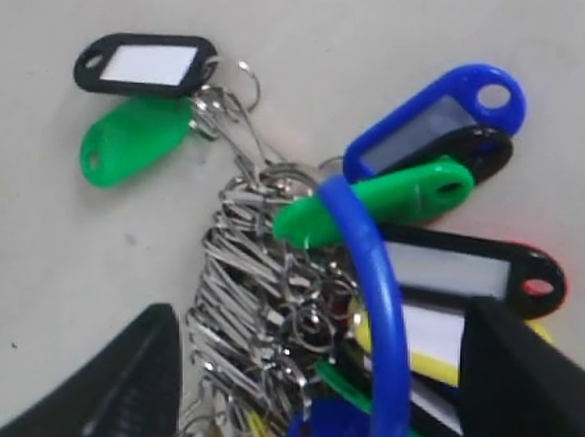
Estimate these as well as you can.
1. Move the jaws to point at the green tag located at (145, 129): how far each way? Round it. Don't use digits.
left five centimetres and up two centimetres
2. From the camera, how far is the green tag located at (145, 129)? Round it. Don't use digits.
nineteen centimetres
